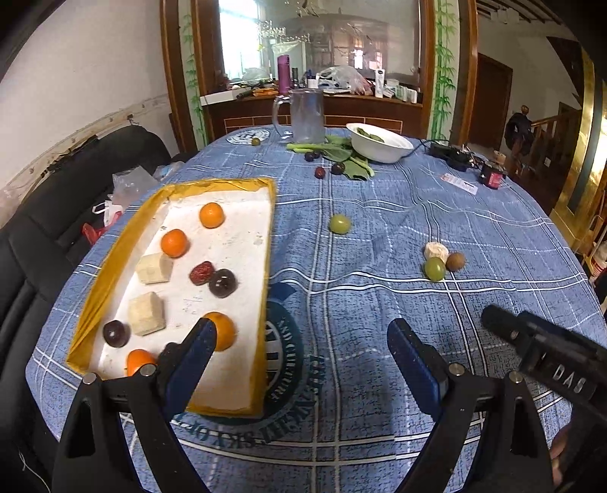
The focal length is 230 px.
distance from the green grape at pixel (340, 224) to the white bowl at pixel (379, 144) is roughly 23.6 centimeters
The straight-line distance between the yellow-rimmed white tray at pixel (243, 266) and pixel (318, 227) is 10.5 centimeters.
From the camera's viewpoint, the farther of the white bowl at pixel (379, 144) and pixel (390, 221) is the white bowl at pixel (379, 144).
